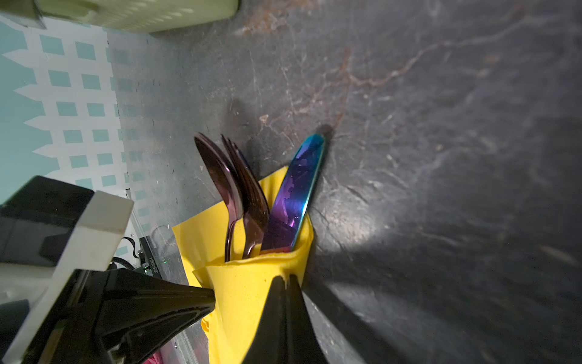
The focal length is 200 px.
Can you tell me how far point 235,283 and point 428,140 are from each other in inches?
5.02

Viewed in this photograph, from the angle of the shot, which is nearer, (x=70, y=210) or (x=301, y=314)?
(x=301, y=314)

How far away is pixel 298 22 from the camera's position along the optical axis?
76mm

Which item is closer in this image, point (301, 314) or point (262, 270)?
point (301, 314)

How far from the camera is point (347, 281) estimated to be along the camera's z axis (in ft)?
0.261

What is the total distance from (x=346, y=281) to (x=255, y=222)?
0.172ft

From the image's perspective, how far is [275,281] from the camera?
8.7 centimetres

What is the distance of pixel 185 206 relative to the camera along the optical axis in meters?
0.213

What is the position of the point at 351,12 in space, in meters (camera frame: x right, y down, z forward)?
(0.020, -0.046, 0.062)

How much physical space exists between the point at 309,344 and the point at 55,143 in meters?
0.691

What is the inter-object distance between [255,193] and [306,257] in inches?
1.51

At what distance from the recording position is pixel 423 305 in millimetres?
61

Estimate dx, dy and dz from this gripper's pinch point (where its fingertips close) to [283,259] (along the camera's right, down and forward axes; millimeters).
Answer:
(0, -14, -2)

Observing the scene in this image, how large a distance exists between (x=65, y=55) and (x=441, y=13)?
67.2 cm

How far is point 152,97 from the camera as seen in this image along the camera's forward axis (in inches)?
9.41

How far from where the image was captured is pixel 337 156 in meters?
0.074

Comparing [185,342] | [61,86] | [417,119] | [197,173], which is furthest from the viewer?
[61,86]

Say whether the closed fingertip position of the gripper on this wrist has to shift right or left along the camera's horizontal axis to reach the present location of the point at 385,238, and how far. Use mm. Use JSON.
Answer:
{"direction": "right", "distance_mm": 33}

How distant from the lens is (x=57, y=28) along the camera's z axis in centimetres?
41.5

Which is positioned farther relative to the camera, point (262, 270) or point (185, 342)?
point (185, 342)

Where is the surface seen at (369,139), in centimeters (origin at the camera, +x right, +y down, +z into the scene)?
(2.7, -1.0, 6.4)

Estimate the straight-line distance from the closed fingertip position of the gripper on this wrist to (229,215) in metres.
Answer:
0.056

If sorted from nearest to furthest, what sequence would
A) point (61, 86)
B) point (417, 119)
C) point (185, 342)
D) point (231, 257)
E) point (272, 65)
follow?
point (417, 119) → point (272, 65) → point (231, 257) → point (185, 342) → point (61, 86)

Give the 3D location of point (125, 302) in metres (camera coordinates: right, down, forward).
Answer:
(-0.115, 0.086, 0.145)

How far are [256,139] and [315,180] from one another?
42 mm

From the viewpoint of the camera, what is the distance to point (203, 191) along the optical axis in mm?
169

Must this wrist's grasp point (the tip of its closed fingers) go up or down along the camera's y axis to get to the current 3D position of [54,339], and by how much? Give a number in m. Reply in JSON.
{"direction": "down", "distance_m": 0.040}
